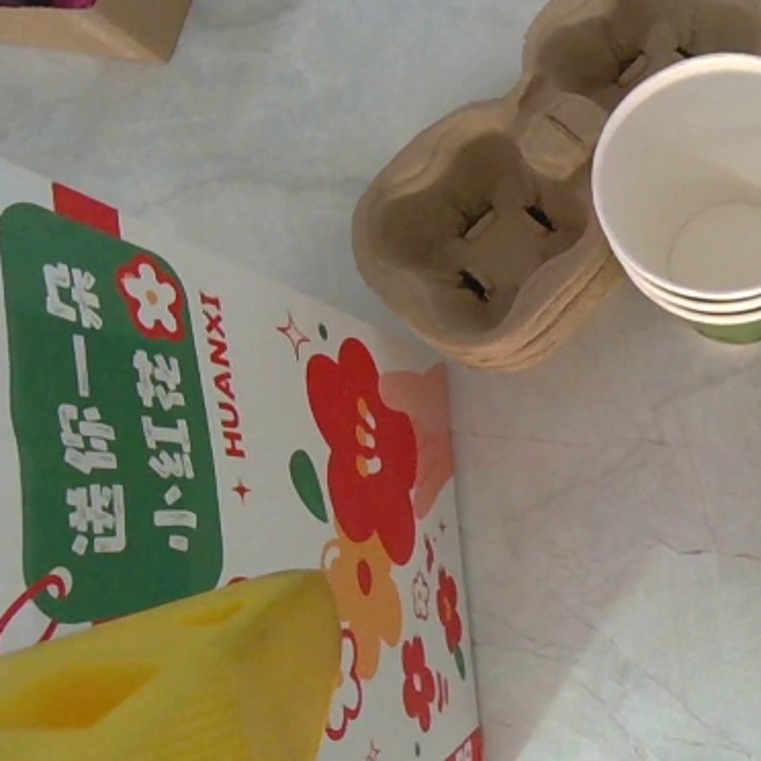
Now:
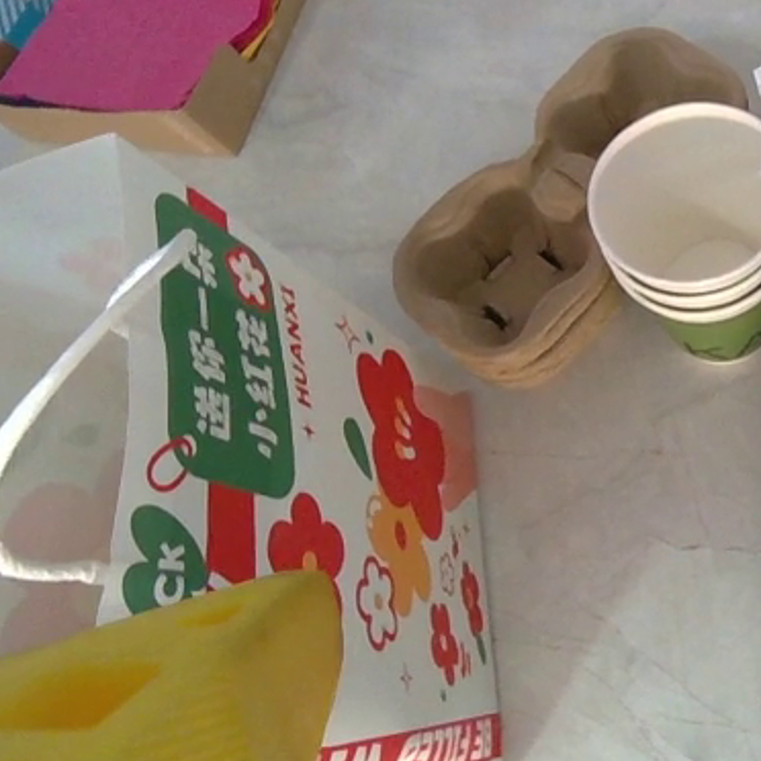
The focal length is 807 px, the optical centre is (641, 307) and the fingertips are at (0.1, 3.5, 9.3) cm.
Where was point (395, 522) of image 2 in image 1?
[358, 563]
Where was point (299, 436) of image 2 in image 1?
[229, 503]
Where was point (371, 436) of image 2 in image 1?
[325, 464]
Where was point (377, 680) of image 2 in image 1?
out of view
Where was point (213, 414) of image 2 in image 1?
[98, 520]
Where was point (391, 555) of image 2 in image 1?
[353, 609]
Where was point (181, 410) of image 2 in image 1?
[45, 533]
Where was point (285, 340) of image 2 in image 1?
[207, 374]
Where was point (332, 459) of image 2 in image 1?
[274, 516]
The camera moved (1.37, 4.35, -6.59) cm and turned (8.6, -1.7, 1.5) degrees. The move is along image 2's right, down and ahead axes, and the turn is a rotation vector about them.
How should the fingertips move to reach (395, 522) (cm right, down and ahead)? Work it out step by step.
In image 1: (358, 563)
Lens distortion: small
With the camera's turn undone = (358, 563) rotated by (-8.6, 1.7, -1.5) degrees = (377, 708)
Parallax in y = 708 − 522 = 186 px
Pixels from centre = 708 − 307 = 401 px
Depth = (focal length × move down − pixels from centre × move ahead) ÷ parallax = (807 × 4.35 − 401 × (-6.59)) ÷ 186 = (3510.45 − (-2642.59)) ÷ 186 = 6153.04 ÷ 186 = 33.1 cm
Right of the camera = (x − centre x) × depth ÷ focal length = (395 − 641) × 33.1 ÷ 807 = -10.1 cm
Down from the camera = (y − centre y) × depth ÷ focal length = (522 − 307) × 33.1 ÷ 807 = 8.8 cm
Offset = (right, down, depth) − fingertips = (-10.1, 8.8, 33.1) − (0.1, 3.5, 9.3) = (-10.2, 5.3, 23.8) cm
Would the fingertips close on that exact spot? no
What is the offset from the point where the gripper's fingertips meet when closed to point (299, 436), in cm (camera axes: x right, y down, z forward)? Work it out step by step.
In image 1: (229, 503)
Lens distortion: small
With the camera's turn undone = (229, 503) rotated by (-8.6, 1.7, -1.5) degrees = (246, 644)
Parallax in y = 644 − 436 = 208 px
Pixels from centre = 644 − 307 = 337 px
Depth = (focal length × move down − pixels from centre × move ahead) ÷ parallax = (807 × 4.35 − 337 × (-6.59)) ÷ 208 = (3510.45 − (-2220.83)) ÷ 208 = 5731.28 ÷ 208 = 27.6 cm
Right of the camera = (x − centre x) × depth ÷ focal length = (299 − 641) × 27.6 ÷ 807 = -11.7 cm
Down from the camera = (y − centre y) × depth ÷ focal length = (436 − 307) × 27.6 ÷ 807 = 4.4 cm
Offset = (right, down, depth) − fingertips = (-11.7, 4.4, 27.6) − (0.1, 3.5, 9.3) = (-11.8, 0.9, 18.3) cm
Would the fingertips close on that exact spot? no
